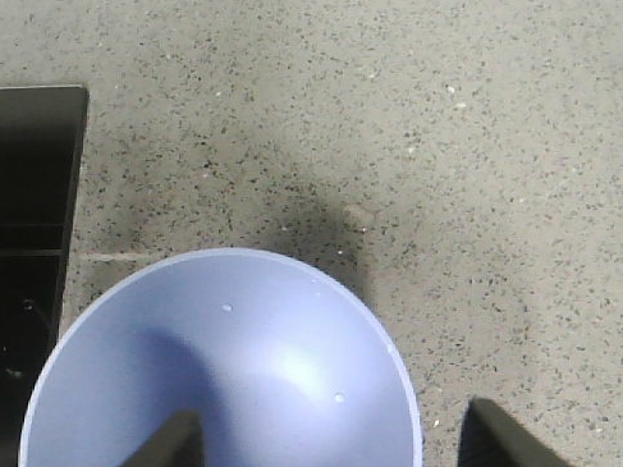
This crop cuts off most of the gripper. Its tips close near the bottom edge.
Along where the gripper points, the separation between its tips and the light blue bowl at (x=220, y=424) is 153 mm.
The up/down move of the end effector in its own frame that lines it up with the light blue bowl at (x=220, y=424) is 95 mm down.
